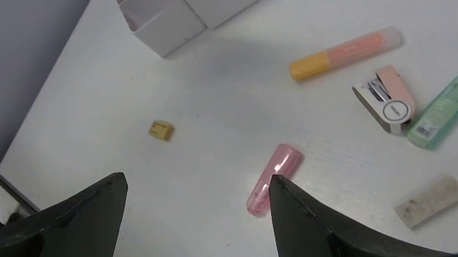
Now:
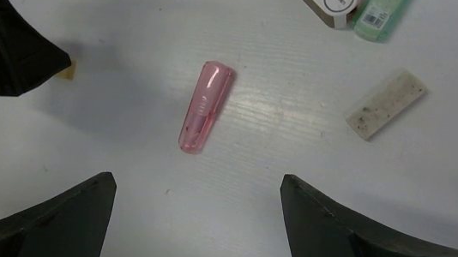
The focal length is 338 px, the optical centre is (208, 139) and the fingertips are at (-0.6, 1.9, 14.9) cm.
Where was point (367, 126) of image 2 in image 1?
[412, 216]
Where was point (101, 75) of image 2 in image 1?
[192, 142]
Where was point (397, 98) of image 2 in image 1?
[441, 197]
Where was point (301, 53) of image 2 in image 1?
[360, 149]
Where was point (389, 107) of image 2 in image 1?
[433, 203]
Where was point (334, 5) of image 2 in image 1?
[390, 115]
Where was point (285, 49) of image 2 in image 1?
[347, 144]
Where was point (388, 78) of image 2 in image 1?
[434, 179]
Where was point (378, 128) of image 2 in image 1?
[422, 220]
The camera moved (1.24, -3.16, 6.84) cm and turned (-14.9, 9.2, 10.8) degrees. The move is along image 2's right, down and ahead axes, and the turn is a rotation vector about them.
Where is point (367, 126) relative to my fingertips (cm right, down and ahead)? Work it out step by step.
In image 1: (412, 216)
Lens distortion: small
With the camera's turn undone = (412, 216) rotated by (14.9, -9.2, -10.8) degrees = (344, 94)
Disparity in y = 94 - 126 = -32 px
Pixels from centre = 94 - 139 = -45 px
Depth = (focal length × move down - pixels from centre × move ahead) / disparity = (338 × (-3.16) - (-45) × 6.84) / (-32) = (-1068.08 - (-307.8)) / (-32) = -760.28 / (-32) = 23.8 cm
Right of the camera = (x - centre x) × depth / focal length = (367 - 208) × 23.8 / 338 = 11.2 cm
Down from the camera = (y - centre y) × depth / focal length = (126 - 139) × 23.8 / 338 = -0.9 cm
Offset = (right, down, depth) - fingertips = (11.2, -0.9, 23.8) - (-0.6, 1.9, 14.9) = (11.8, -2.8, 8.9) cm
If I closed now, would that point be between the fingertips? no
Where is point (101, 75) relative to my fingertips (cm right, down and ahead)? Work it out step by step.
In image 1: (192, 142)
Lens distortion: small
With the camera's turn undone = (192, 142) rotated by (14.9, -9.2, -10.8) degrees = (128, 60)
Disparity in x = 128 - 101 = 27 px
Pixels from centre = 128 - 208 = -80 px
Depth = (focal length × move right - pixels from centre × move ahead) / disparity = (338 × 1.24 - (-80) × 6.84) / 27 = (419.12 - (-547.2)) / 27 = 966.32 / 27 = 35.8 cm
Right of the camera = (x - centre x) × depth / focal length = (101 - 208) × 35.8 / 338 = -11.3 cm
Down from the camera = (y - centre y) × depth / focal length = (75 - 139) × 35.8 / 338 = -6.8 cm
Offset = (right, down, depth) - fingertips = (-11.3, -6.8, 35.8) - (-0.6, 1.9, 14.9) = (-10.7, -8.7, 20.9) cm
If I closed now, would that point be between the fingertips? no
